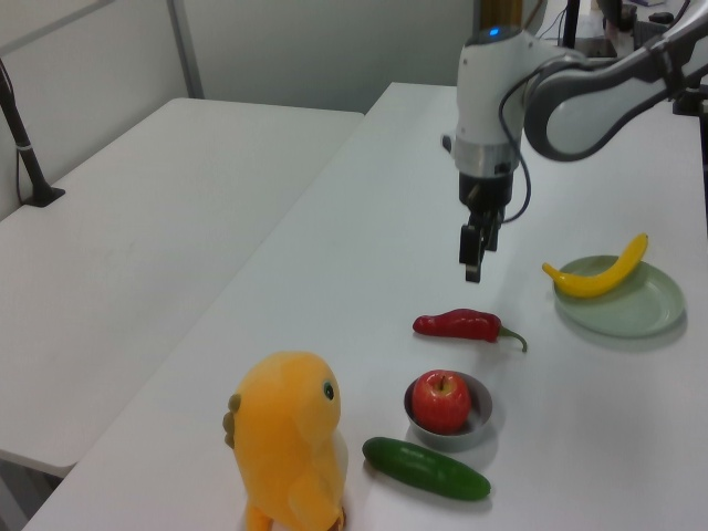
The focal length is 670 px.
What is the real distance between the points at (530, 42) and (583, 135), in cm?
14.8
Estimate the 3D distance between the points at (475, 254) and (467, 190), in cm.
9.0
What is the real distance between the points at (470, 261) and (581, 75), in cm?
29.1
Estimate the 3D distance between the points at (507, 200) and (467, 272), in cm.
11.9
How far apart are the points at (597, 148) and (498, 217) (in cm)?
22.0
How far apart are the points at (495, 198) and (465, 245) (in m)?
0.075
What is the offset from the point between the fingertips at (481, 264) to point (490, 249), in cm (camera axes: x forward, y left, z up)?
3.0, -2.0, 2.4
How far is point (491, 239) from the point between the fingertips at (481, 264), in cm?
4.8
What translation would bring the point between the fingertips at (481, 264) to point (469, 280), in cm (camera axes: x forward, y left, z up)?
-4.4, 2.6, -2.3
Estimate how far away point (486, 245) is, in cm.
95.9
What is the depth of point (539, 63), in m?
0.837
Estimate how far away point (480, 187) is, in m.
0.924
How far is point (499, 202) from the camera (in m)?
0.932
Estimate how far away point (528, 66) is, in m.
0.838
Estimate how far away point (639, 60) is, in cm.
73.7
